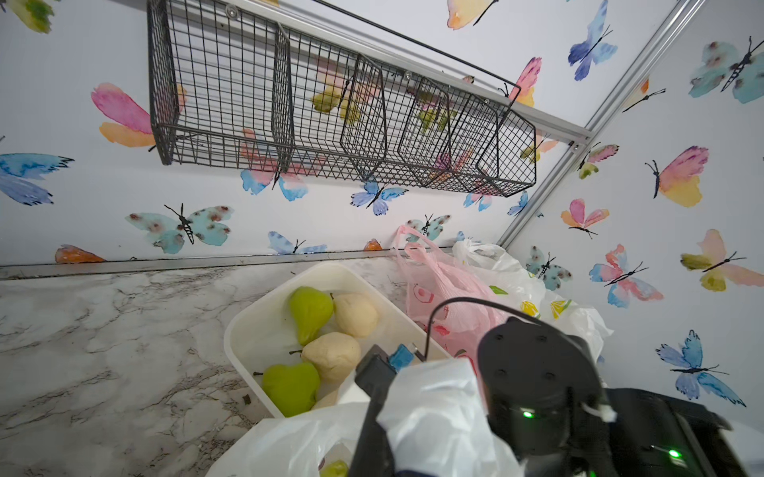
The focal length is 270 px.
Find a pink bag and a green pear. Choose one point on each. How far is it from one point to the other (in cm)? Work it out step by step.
Pink bag: at (439, 279), depth ~ 48.1 cm
Green pear: at (311, 305), depth ~ 44.6 cm
Gap across the image ~ 22.2 cm
Depth gap = 48.1 - 44.6 = 3.5 cm
Distance = sqrt(gap across the image**2 + depth gap**2) = sqrt(22.2**2 + 3.5**2) = 22.5 cm
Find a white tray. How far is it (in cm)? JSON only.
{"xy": [261, 332], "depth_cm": 44.0}
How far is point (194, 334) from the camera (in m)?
0.41
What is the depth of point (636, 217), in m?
0.67
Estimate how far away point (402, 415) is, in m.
0.08
